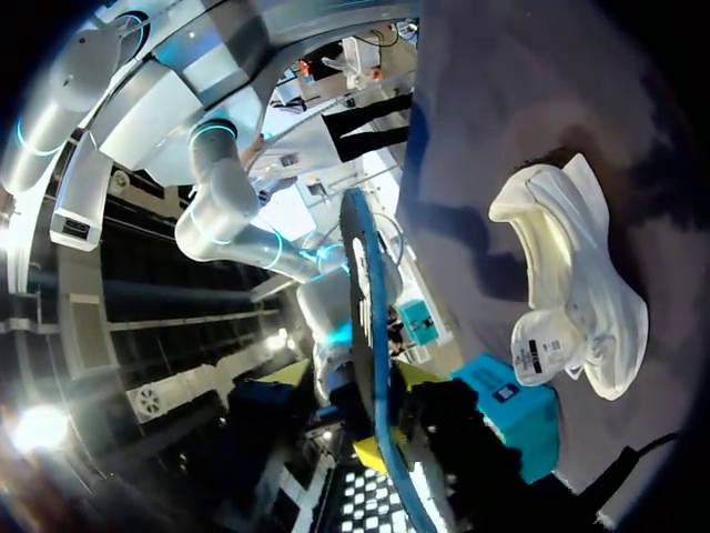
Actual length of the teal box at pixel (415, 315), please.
Estimated 307 mm.
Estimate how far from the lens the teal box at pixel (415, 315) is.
1521 mm from the camera.
